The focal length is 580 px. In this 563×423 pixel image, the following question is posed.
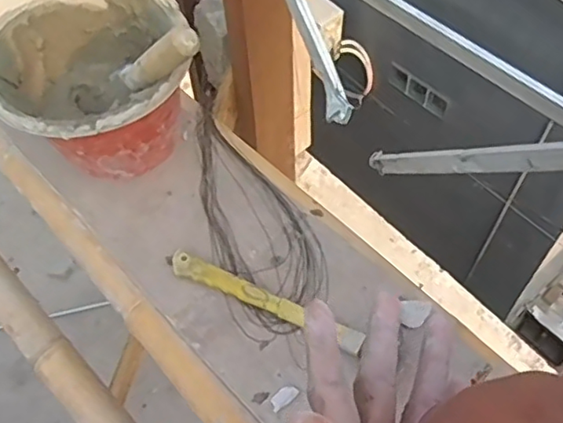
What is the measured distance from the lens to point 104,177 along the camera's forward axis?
2.475 ft

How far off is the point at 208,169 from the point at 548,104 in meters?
0.462

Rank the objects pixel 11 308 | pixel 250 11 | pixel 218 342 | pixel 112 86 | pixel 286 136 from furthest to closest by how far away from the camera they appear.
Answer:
pixel 286 136 > pixel 250 11 > pixel 11 308 > pixel 112 86 > pixel 218 342

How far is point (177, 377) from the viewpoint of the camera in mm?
636

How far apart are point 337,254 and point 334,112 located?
24.7 centimetres

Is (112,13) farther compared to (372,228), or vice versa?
(372,228)

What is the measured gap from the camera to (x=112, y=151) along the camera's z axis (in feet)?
2.306

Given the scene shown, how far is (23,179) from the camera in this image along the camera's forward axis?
2.678 feet

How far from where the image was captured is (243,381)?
0.621 meters

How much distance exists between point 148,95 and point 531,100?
50.7 cm

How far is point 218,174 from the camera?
0.771 metres

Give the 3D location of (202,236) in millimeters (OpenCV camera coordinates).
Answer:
(-97, 31, 720)

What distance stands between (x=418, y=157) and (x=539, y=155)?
208 millimetres

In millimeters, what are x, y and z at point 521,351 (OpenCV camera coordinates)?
(971, 563, 2305)

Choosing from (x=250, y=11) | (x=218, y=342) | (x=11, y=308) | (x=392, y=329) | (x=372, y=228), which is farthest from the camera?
(x=372, y=228)

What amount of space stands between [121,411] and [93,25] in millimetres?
513

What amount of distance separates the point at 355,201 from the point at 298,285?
211.8cm

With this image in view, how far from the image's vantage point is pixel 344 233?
72.5 centimetres

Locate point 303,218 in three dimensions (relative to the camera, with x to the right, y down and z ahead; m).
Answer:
(0.028, 0.009, 0.723)

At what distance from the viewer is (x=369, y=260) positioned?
689mm

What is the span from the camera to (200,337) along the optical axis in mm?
651

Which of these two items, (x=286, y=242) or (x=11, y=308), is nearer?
(x=286, y=242)

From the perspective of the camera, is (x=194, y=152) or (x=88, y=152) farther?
(x=194, y=152)
